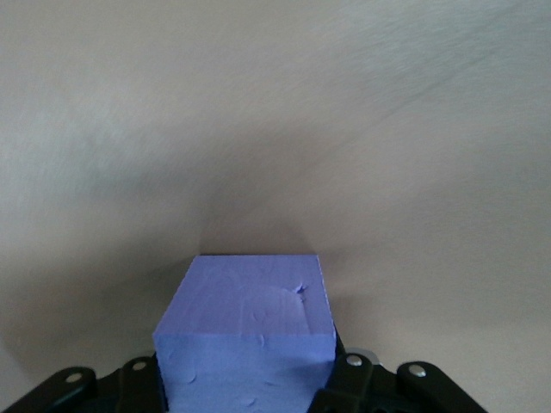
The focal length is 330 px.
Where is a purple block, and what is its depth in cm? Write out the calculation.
Location: (244, 335)
Edge pixels: (153, 334), (335, 334)
Size in the image = 335 - 153 = 182 px
True size ≈ 5.7 cm
Depth = focal length * true size / size in the image = 330 * 5.7 / 182 = 10.3 cm
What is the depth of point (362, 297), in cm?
16.6
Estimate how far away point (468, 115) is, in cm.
13.7
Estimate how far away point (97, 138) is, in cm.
15.1
